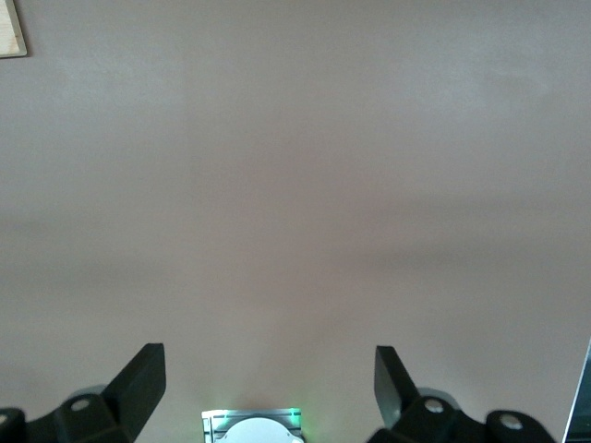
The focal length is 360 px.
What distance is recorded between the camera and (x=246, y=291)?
638 millimetres

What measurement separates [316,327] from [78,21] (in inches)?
24.30

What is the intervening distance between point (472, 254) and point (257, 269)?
386mm

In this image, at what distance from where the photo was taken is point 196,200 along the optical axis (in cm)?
58.9

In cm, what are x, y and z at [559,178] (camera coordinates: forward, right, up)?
(60.8, 44.9, 7.6)

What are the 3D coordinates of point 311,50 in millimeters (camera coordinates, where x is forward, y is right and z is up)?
(534, 21, 259)

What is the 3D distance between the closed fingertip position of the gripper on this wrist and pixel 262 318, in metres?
0.508

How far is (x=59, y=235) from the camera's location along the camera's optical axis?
0.594 meters

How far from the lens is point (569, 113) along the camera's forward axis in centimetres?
57.8

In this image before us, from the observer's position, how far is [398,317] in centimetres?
66.8

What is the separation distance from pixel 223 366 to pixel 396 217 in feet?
1.398

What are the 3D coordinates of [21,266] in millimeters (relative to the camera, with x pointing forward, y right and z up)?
(605, -472, -74)

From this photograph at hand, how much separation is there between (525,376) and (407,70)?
64.5 cm

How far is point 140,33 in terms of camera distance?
516 mm

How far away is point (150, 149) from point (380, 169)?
0.372 metres

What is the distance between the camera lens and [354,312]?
66.0 centimetres

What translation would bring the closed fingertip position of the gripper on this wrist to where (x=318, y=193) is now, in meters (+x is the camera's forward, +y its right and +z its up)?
(0.431, 0.044, 0.109)

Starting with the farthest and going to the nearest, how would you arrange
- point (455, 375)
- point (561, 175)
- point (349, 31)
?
1. point (455, 375)
2. point (561, 175)
3. point (349, 31)

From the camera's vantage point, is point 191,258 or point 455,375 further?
point 455,375

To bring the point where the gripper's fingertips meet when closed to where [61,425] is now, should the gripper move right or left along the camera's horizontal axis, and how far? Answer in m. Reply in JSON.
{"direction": "left", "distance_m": 0.054}

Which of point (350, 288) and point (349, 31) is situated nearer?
point (349, 31)

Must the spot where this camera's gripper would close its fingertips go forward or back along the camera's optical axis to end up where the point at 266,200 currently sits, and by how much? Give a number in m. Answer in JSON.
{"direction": "forward", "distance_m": 0.430}

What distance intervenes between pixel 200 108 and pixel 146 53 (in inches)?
4.27

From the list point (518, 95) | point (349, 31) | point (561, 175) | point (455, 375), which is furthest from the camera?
point (455, 375)

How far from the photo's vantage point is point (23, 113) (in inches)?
21.21

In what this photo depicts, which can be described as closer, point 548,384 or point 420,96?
point 420,96

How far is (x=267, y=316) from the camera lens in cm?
65.4
